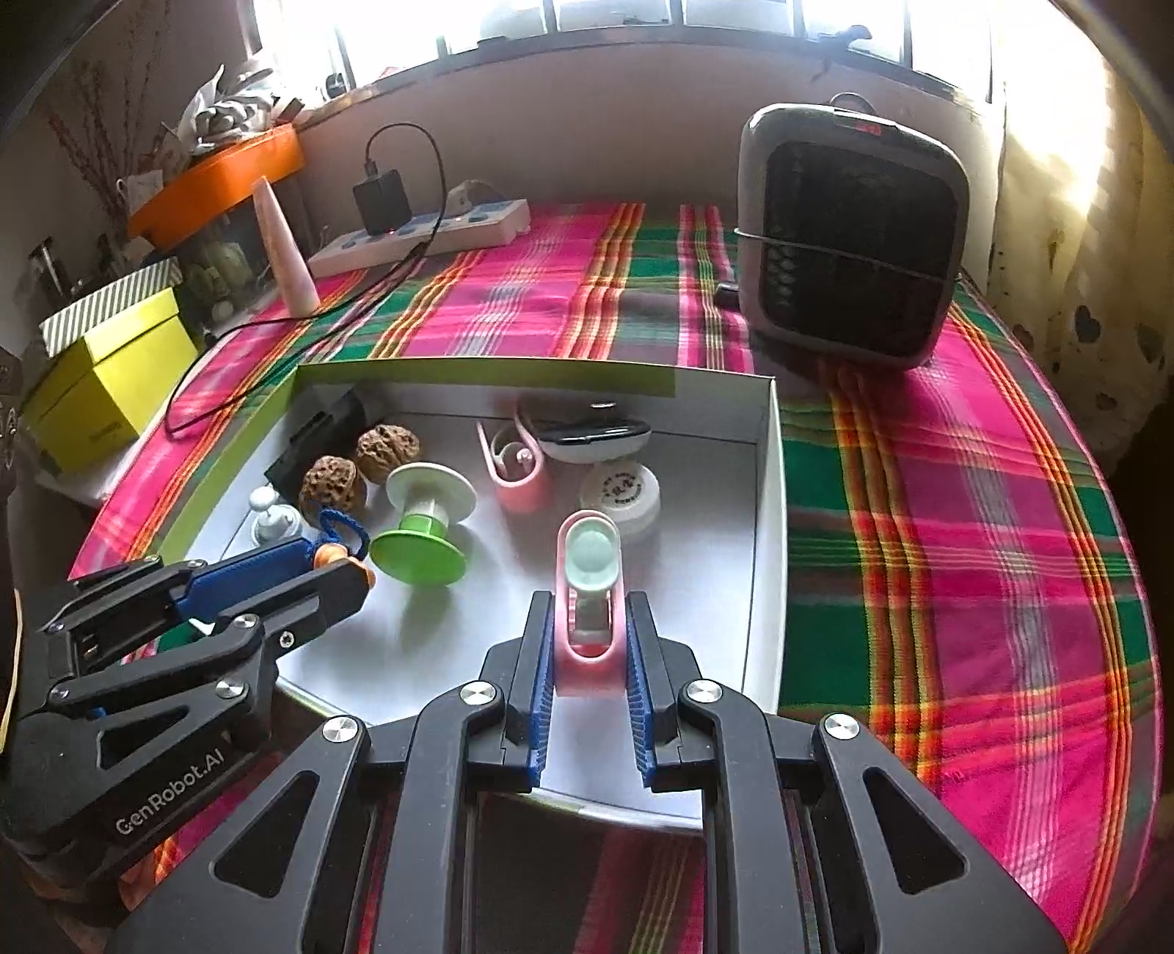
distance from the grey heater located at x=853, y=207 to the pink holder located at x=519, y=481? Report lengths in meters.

0.188

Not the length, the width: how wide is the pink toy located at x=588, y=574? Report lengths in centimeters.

1.7

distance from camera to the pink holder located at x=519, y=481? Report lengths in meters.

0.157

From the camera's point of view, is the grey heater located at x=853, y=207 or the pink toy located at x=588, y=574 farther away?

grey heater

